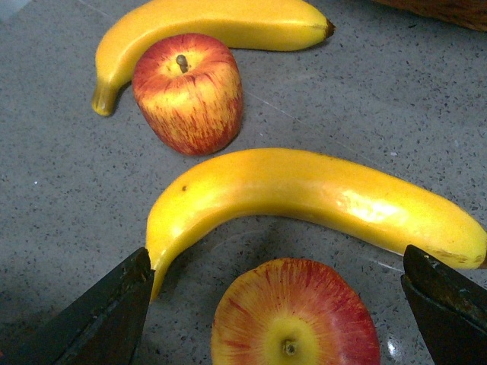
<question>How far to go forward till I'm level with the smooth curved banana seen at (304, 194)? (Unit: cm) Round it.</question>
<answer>6 centimeters.</answer>
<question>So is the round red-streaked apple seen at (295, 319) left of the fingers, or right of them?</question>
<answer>Right.</answer>
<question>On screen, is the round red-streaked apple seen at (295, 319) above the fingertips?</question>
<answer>No.</answer>
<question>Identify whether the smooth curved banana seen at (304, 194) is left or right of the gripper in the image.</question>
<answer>Right.</answer>
